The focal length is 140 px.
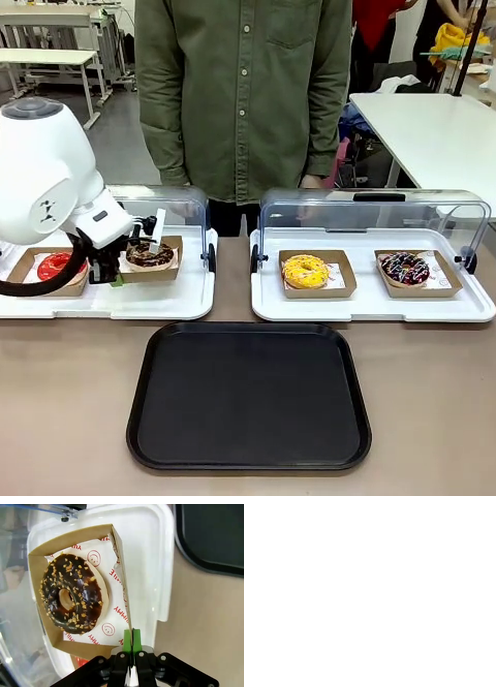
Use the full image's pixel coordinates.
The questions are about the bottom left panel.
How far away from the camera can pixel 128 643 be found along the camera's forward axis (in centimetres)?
11.6

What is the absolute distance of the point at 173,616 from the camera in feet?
0.697

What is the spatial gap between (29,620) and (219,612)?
41.7cm

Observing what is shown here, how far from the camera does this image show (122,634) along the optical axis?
0.154 m

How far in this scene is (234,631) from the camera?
0.585 ft

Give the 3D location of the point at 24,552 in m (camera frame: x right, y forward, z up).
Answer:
(-0.239, 0.265, 0.111)

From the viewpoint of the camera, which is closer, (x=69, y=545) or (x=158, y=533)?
(x=69, y=545)

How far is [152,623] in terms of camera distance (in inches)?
8.59

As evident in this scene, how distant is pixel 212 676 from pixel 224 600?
17.1 centimetres

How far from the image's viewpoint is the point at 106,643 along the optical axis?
0.165m

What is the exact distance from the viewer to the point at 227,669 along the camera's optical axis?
19.8cm

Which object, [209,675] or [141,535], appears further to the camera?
[209,675]

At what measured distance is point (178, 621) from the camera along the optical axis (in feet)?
0.694

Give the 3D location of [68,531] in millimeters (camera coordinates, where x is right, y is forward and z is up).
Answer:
(-102, 229, 126)

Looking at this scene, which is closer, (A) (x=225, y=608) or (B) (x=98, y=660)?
(B) (x=98, y=660)

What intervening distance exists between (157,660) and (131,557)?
0.156 m

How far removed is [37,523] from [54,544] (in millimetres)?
211
